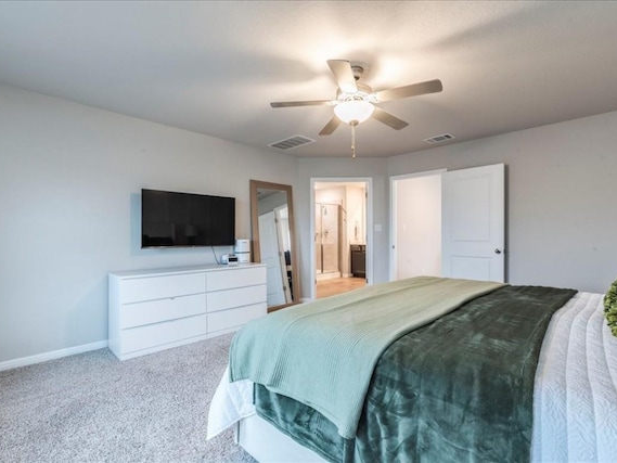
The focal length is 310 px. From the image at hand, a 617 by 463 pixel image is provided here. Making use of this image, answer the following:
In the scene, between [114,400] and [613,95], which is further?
[613,95]

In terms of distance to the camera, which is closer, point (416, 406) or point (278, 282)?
point (416, 406)

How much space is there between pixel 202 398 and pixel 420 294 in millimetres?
1647

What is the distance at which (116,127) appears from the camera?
3.33 meters

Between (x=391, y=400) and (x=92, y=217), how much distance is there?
3.29 meters

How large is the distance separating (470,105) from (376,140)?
1339mm

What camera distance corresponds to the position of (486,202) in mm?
3921

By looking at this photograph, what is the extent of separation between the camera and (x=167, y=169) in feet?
12.1

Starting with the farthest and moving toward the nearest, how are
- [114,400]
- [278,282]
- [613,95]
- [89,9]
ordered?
[278,282], [613,95], [114,400], [89,9]

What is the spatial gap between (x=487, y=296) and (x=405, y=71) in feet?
5.68

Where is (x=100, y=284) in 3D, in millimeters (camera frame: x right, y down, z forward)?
(-2083, 533, 3214)

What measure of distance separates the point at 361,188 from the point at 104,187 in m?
6.12

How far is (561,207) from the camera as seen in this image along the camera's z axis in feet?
11.4

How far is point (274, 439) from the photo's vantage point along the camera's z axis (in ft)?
4.82

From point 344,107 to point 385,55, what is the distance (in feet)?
1.43

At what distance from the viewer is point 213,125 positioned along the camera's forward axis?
3611 mm

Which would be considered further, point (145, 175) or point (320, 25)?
point (145, 175)

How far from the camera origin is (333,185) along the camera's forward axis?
8.02 meters

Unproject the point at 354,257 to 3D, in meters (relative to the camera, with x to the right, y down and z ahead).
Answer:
(1.16, 0.66, 7.94)

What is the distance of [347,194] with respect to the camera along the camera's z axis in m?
8.26

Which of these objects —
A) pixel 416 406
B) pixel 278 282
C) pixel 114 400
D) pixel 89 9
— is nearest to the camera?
pixel 416 406

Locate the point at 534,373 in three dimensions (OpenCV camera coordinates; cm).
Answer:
(67, 42, 92)

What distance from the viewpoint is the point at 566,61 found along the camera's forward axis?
2.22m
